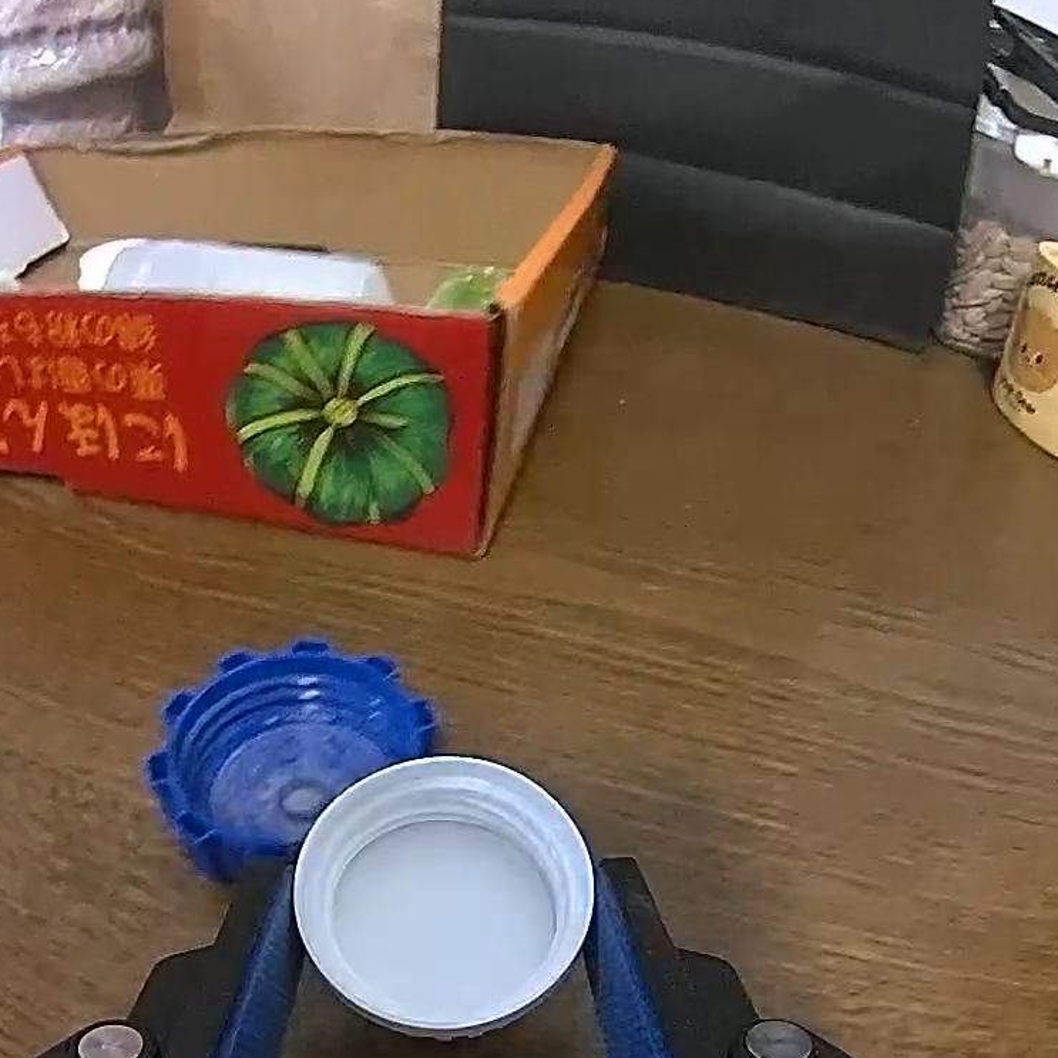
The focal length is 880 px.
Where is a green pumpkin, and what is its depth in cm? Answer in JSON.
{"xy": [333, 413], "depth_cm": 20.5}
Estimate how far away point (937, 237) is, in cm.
32.0
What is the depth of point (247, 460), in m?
0.224
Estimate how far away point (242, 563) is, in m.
0.227
